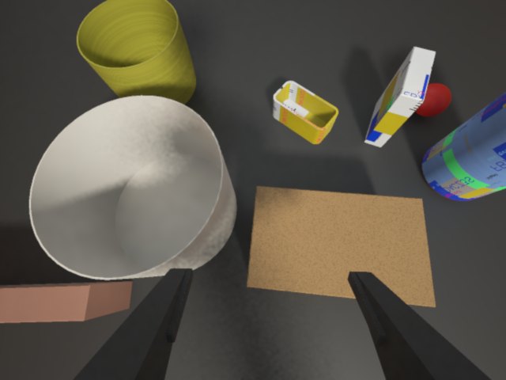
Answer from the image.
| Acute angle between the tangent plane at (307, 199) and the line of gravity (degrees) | 90 |
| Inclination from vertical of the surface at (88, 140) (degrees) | 1 |
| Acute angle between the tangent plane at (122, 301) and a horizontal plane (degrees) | 90 |
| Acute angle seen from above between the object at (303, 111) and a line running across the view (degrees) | 40 |
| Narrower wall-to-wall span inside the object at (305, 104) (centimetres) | 2.9 |
